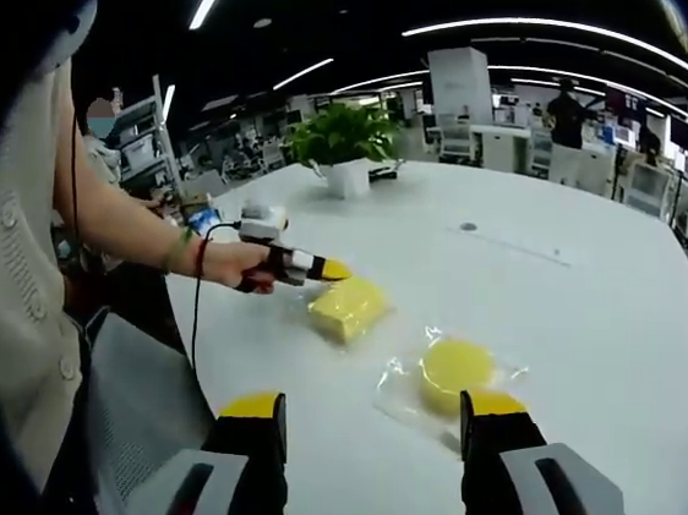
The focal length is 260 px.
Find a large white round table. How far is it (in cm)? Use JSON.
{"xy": [591, 312], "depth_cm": 29.5}
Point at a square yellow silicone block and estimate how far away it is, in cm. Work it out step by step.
Pixel: (345, 307)
Edge pixels: (323, 327), (379, 287)
Apparent span = √((379 - 323)² + (327 - 287)²) = 69 px
Real span ≈ 9.6 cm
Depth = focal length · real span / apparent span = 260 · 9.6 / 69 = 36.2 cm
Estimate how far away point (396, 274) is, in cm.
45.5
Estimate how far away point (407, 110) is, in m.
4.76
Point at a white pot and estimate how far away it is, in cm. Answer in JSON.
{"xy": [348, 181], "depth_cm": 79.3}
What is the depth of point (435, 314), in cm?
36.3
